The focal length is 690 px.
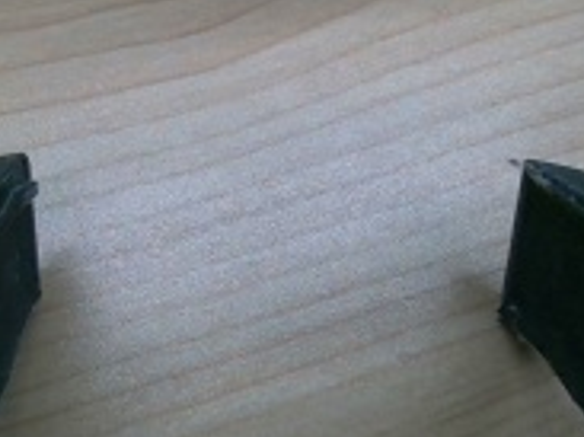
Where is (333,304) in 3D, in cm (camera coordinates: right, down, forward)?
(0.6, 1.3, 10.7)

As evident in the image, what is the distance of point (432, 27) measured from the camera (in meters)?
0.133

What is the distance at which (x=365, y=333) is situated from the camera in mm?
106

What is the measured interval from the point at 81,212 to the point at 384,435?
0.184 feet

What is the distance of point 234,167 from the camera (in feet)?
0.377

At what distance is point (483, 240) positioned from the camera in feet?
0.378

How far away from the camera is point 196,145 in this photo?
0.116m

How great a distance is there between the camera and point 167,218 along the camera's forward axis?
4.32 inches

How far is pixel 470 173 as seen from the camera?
0.394 ft

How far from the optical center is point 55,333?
0.100 metres

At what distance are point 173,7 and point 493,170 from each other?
0.065m

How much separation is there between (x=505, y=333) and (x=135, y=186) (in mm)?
61

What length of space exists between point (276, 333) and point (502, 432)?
0.034m

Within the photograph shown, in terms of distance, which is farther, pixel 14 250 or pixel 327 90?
pixel 327 90

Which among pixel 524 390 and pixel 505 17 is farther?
pixel 505 17

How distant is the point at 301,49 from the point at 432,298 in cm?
5.0

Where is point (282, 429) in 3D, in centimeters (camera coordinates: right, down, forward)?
(-0.2, 2.9, 9.9)

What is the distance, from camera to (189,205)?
0.111m

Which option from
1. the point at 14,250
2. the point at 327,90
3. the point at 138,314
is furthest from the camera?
the point at 327,90

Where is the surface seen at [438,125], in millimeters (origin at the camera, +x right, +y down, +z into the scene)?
(25, -16, 123)

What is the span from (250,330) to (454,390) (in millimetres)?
30

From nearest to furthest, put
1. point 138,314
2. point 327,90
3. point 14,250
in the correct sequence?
point 14,250 → point 138,314 → point 327,90
